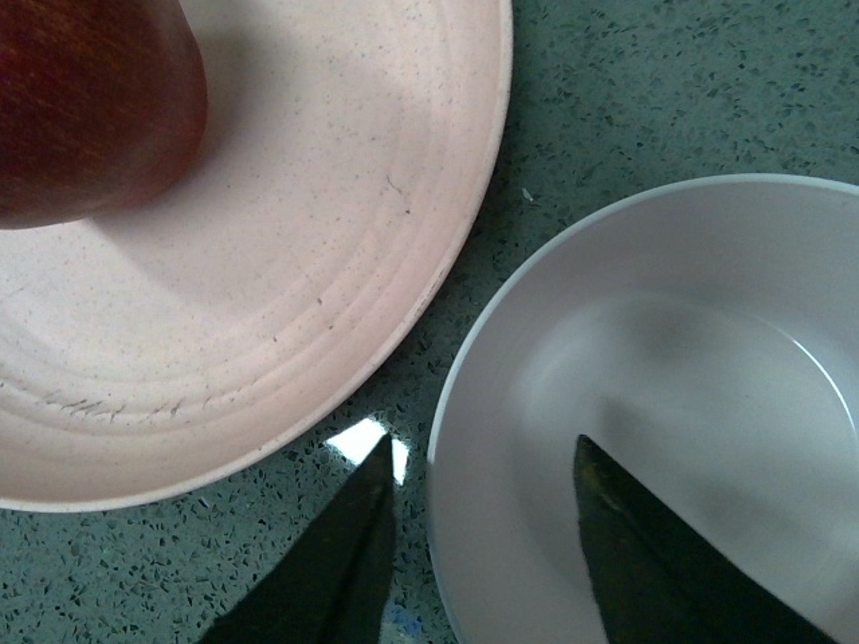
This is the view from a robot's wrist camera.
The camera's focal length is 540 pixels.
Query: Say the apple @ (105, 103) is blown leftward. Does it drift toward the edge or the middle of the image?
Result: the edge
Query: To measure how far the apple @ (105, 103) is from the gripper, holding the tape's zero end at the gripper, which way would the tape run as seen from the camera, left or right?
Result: left
